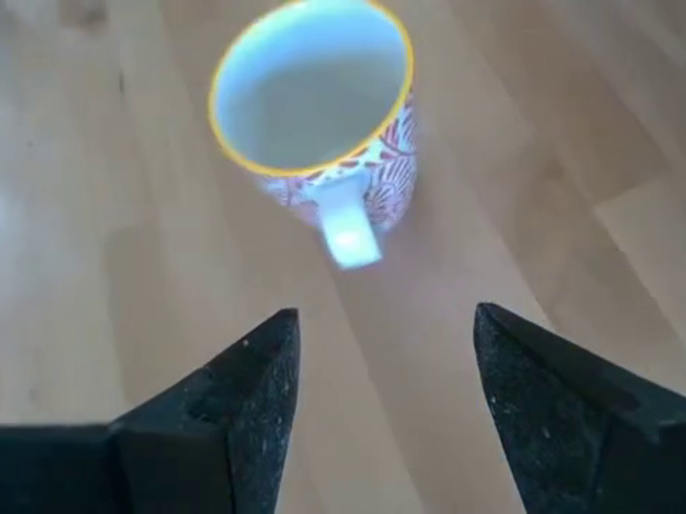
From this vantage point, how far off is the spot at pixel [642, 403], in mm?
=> approx. 61 millimeters
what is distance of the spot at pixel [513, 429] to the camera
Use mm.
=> approx. 86 millimeters
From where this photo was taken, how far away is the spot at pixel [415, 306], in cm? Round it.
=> approx. 25 centimeters
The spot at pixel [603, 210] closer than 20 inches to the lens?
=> yes
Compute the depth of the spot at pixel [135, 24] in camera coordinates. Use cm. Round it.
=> approx. 38 centimeters
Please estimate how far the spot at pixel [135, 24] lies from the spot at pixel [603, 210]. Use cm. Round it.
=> approx. 38 centimeters
